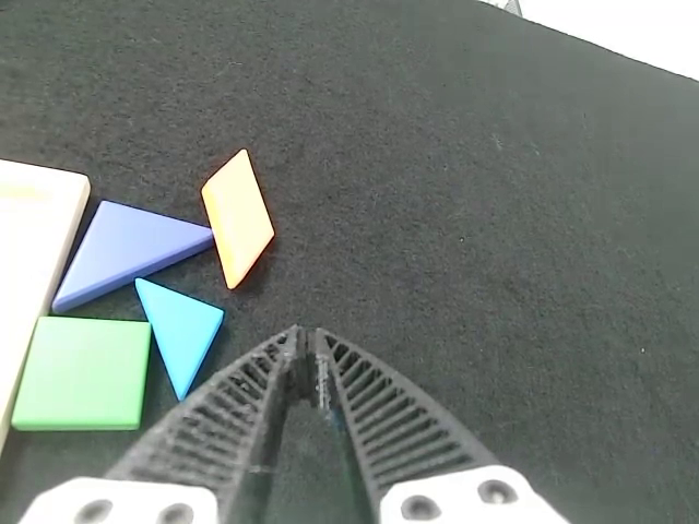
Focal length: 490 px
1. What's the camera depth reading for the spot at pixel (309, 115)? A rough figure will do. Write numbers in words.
two hundred fifty-five millimetres
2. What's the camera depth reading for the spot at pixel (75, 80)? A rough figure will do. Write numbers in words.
two hundred twenty-three millimetres
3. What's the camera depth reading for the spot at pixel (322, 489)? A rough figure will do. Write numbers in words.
one hundred seventy-five millimetres
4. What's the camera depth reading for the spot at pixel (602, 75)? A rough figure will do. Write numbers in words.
three hundred fifty-nine millimetres
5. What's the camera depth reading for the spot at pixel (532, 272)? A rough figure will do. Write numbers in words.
two hundred forty-seven millimetres
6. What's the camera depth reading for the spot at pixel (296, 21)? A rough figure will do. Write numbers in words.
two hundred eighty-eight millimetres
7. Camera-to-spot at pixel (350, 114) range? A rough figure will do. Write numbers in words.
two hundred sixty-four millimetres
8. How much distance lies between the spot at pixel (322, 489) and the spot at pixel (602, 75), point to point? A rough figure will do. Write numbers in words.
three hundred forty-one millimetres
